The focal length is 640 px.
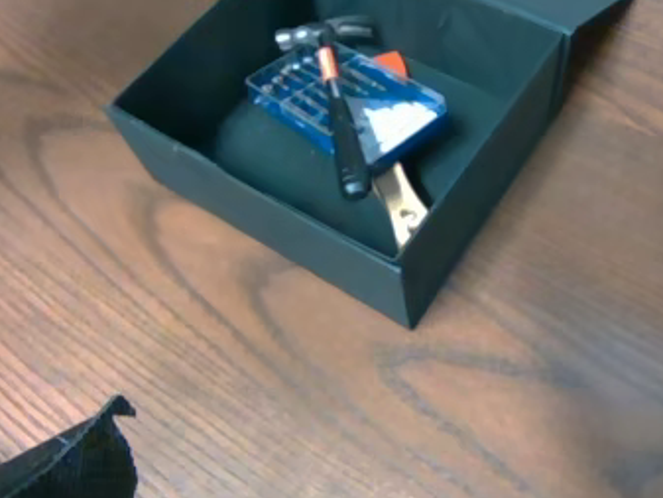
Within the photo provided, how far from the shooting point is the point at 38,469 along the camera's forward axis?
8.0cm

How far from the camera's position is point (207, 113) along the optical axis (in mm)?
441

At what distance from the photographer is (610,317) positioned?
347mm

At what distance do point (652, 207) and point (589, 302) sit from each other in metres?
0.081

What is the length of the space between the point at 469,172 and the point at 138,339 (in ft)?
0.700

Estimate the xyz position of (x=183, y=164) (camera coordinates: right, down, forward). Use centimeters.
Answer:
(-7.8, -4.6, 36.1)

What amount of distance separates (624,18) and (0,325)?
0.473 m

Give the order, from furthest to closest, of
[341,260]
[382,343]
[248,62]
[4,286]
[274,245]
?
[248,62]
[4,286]
[274,245]
[382,343]
[341,260]

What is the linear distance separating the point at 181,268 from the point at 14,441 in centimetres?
12.6

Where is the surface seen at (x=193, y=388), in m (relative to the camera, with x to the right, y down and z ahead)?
(-0.074, 0.077, 0.370)

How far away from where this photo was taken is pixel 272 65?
44.2 cm

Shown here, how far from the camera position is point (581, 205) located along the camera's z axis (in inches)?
15.14

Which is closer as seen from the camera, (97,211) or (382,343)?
(382,343)

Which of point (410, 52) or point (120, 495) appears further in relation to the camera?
point (410, 52)

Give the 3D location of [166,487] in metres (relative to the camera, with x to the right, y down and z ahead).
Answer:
(-0.083, 0.122, 0.347)

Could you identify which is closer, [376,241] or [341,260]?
[341,260]

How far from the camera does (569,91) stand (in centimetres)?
42.9

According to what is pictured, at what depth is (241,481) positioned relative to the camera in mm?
341

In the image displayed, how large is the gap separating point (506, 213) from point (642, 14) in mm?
212

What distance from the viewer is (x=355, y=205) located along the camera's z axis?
407mm

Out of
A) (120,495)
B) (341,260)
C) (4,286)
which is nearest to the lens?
(120,495)

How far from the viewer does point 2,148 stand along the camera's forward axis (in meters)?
0.478

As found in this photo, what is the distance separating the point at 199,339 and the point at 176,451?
6.3 centimetres
